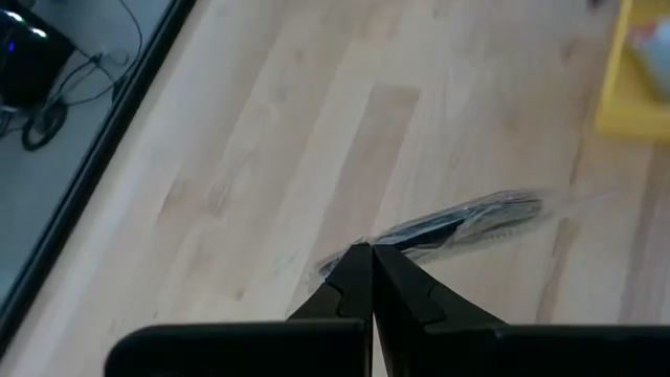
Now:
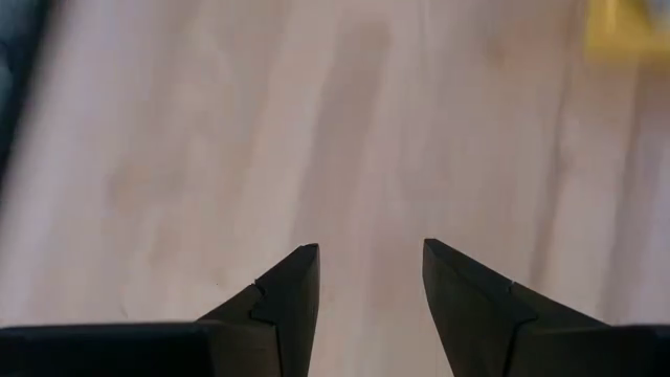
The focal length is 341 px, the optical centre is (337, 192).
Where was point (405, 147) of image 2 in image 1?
[420, 189]
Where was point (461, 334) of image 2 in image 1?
on the gripper
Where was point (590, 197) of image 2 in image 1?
[600, 256]
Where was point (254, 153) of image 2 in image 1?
[288, 181]
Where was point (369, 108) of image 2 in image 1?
[392, 151]
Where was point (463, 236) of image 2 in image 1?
[466, 278]
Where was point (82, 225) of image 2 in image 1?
[140, 226]
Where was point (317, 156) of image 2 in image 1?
[341, 189]
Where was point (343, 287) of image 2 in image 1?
hidden
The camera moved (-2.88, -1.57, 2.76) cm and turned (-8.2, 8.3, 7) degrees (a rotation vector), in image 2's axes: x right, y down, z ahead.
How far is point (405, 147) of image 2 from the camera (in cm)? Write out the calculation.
In image 1: (420, 189)
Lens distortion: small
Corrected for the turn = (420, 189) rotated by (8.2, -8.3, -7) degrees = (366, 133)
Shift in x = 366 - 405 = -39 px
Pixels from centre = 366 - 337 = 29 px
Depth = (focal length × move right - pixels from centre × move ahead) / shift = (341 × (-2.88) - 29 × 2.76) / (-39) = (-982.08 - 80.04) / (-39) = -1062.12 / (-39) = 27.2 cm
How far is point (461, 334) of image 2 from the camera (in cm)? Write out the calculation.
In image 1: it moves with the camera, so can't triangulate
Depth ≈ 7.9 cm
